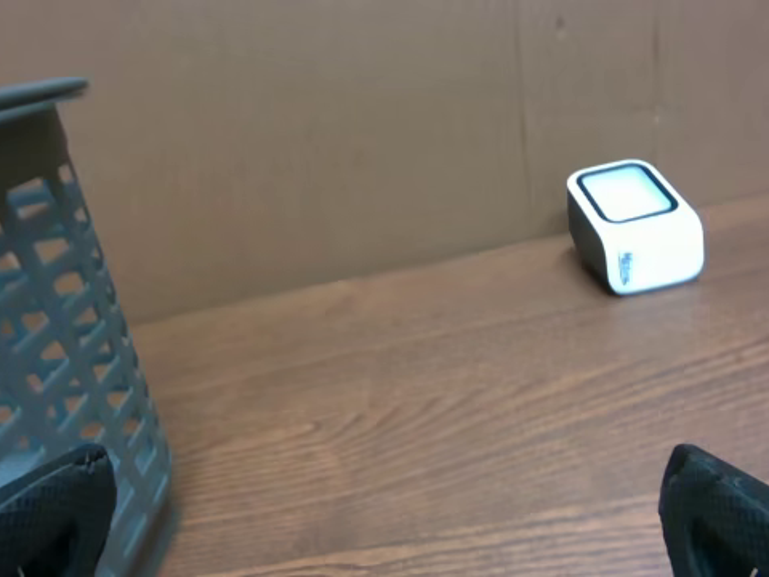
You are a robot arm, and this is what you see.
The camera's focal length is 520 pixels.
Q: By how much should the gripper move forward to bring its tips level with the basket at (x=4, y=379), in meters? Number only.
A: 0.100
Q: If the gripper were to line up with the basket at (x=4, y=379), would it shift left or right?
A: left
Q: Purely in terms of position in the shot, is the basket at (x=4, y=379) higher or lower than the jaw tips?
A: higher
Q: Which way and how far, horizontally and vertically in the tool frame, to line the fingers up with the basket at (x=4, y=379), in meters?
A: 0.151 left / 0.052 down
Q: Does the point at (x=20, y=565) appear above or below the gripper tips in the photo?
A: below
